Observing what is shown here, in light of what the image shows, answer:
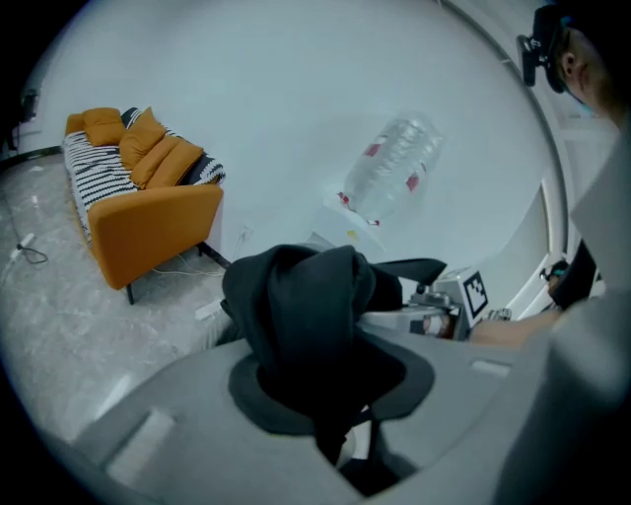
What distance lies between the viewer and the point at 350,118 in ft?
1.825

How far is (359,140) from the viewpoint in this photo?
0.594m

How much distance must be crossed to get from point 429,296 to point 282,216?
0.736 m

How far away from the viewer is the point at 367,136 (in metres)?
0.582

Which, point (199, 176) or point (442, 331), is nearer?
point (442, 331)

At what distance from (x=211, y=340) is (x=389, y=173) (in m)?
0.629

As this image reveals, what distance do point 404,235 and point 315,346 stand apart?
0.856m

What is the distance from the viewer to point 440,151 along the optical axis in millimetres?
412

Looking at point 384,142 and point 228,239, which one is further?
point 228,239

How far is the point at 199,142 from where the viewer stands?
618 millimetres

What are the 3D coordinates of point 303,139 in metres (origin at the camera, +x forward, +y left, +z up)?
(0.614, 0.082, 0.539)

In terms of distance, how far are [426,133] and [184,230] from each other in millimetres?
1144

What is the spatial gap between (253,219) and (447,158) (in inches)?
43.93

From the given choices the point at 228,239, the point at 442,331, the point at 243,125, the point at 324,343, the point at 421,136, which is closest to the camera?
the point at 324,343

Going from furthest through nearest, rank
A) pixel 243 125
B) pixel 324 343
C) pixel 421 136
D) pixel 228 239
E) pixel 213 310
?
pixel 228 239 → pixel 213 310 → pixel 243 125 → pixel 421 136 → pixel 324 343

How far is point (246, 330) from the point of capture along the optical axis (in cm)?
6.9

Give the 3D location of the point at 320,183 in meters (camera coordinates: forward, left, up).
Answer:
(0.691, -0.004, 0.332)

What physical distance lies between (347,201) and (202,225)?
0.818 meters

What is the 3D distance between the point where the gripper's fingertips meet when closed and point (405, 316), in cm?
7.8

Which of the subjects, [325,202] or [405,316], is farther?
[325,202]

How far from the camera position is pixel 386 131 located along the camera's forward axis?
42.6cm

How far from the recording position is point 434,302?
0.531 feet

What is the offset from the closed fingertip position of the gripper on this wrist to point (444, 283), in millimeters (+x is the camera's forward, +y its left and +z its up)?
(50, -155, 11)

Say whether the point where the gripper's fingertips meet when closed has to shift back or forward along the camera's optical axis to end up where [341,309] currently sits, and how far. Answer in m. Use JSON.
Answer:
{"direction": "back", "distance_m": 0.041}

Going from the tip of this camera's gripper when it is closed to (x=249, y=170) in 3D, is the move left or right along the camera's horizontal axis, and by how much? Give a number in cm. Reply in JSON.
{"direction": "left", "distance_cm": 37.8}

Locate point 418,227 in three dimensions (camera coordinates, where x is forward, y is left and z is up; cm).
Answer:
(74.0, -55.0, 13.6)

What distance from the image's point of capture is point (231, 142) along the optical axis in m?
0.627
